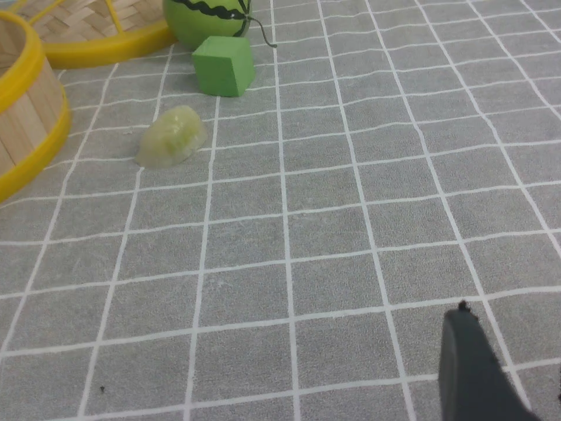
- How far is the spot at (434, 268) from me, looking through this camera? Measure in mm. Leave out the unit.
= 284
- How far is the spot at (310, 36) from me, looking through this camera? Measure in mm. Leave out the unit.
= 511
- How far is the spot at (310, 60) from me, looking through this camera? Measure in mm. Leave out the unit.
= 476
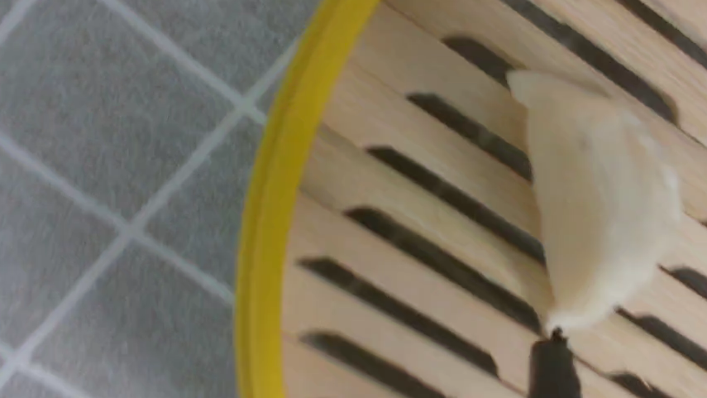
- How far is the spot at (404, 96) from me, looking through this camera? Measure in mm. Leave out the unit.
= 157
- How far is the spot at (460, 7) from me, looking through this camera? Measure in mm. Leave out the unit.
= 157
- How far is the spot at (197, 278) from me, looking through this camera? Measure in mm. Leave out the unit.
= 180
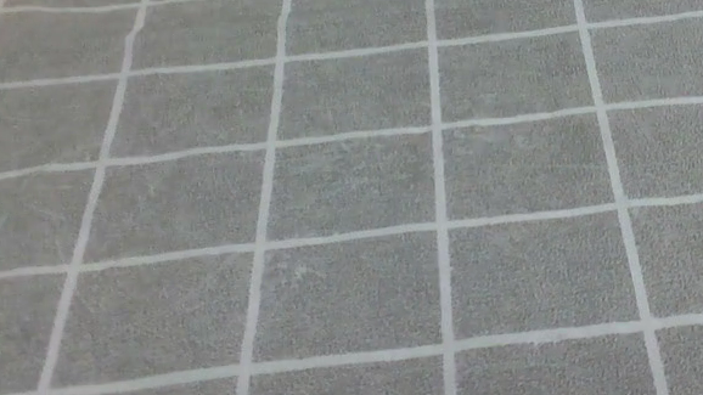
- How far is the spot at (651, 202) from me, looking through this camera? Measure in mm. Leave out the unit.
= 294
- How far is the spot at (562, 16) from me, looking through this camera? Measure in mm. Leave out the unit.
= 357
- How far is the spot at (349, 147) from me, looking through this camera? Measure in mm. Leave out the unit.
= 329
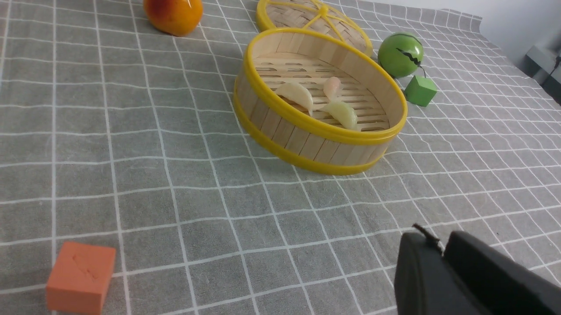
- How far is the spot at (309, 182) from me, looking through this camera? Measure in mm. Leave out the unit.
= 469
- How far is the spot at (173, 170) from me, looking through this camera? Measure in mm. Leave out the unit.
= 403
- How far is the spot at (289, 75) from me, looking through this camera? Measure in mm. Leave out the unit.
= 540
